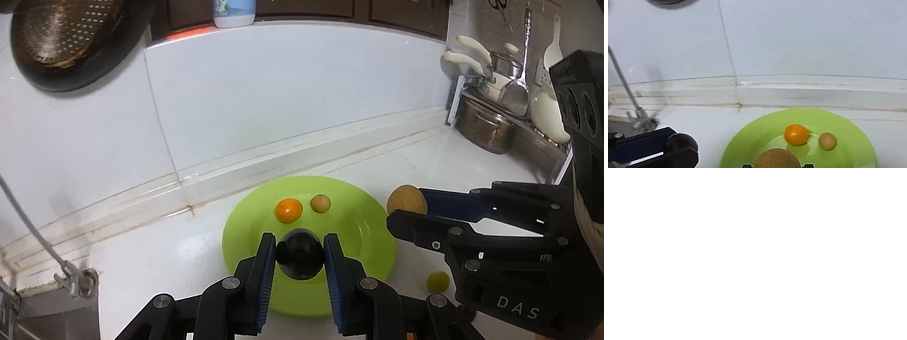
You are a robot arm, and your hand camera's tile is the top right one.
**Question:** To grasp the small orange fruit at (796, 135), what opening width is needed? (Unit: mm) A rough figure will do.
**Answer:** In reality, the small orange fruit at (796, 135) is 37 millimeters wide.

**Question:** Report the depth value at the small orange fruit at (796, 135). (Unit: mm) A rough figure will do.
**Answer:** The distance between the camera and the small orange fruit at (796, 135) comes out to 309 millimeters.

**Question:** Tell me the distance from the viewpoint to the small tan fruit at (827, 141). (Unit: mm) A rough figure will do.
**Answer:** Relative to the camera, the small tan fruit at (827, 141) sits at a depth of 298 millimeters.

